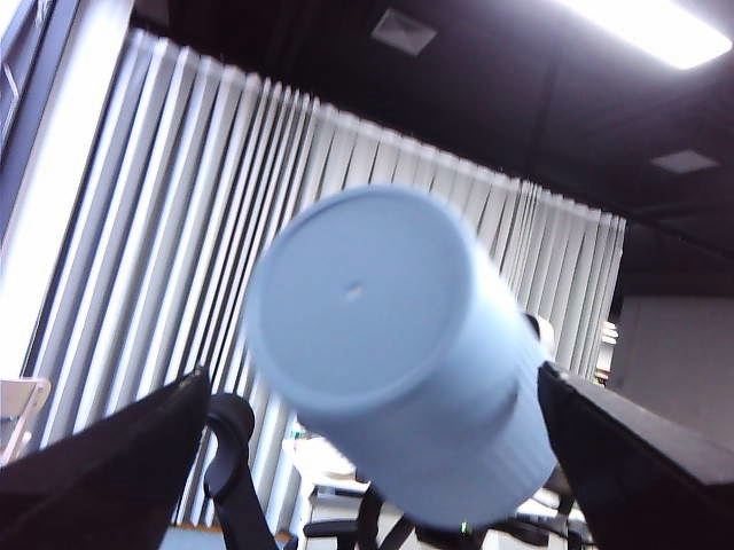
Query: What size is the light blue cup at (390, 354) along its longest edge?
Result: About 9.5 cm, I think.
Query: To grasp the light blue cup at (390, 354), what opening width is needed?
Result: Probably around 5.7 cm.
